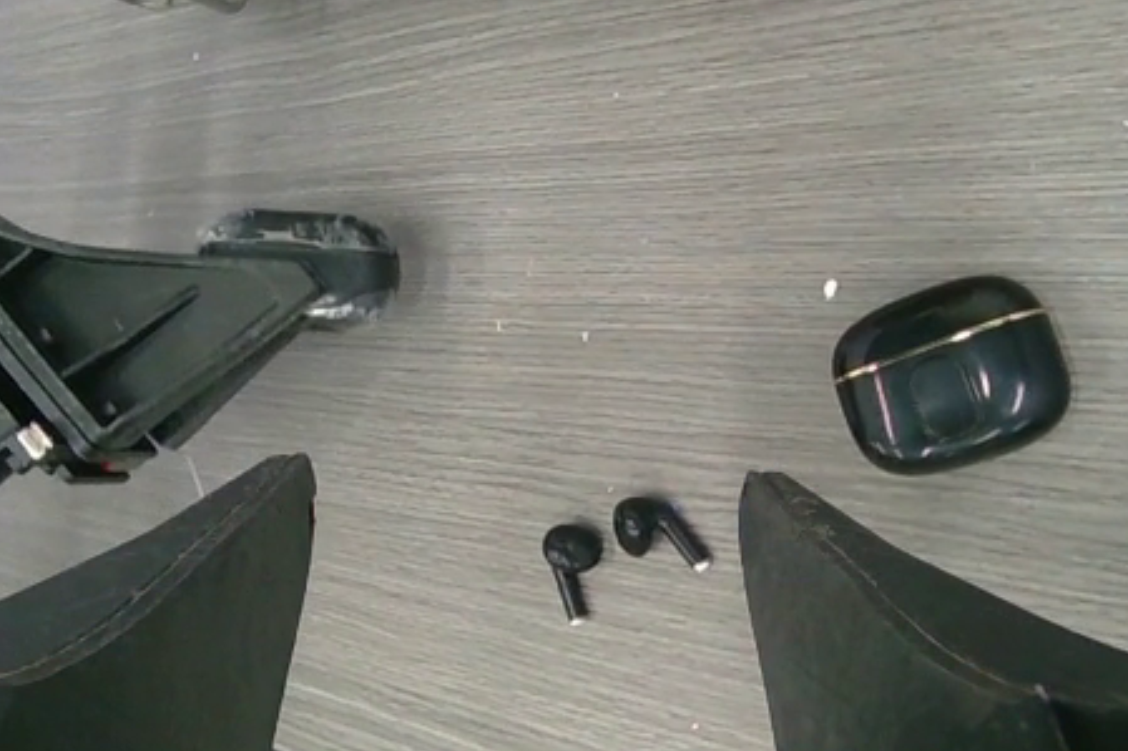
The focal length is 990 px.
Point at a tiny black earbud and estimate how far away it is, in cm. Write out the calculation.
Location: (641, 518)
Opposite edges: (613, 520), (698, 540)
Span in the image = sqrt((698 - 613)**2 + (540 - 520)**2) = 87 px
Physical span ~ 2.6 cm
Depth = focal length * physical span / span in the image = 990 * 2.6 / 87 = 29.6 cm
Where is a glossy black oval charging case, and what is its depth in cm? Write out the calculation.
Location: (953, 370)
Opposite edges: (846, 410), (1056, 340)
Span in the image = sqrt((1056 - 846)**2 + (410 - 340)**2) = 221 px
Physical span ~ 5.1 cm
Depth = focal length * physical span / span in the image = 990 * 5.1 / 221 = 22.8 cm
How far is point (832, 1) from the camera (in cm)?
27.7
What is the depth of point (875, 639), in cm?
9.1
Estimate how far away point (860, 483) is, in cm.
26.8
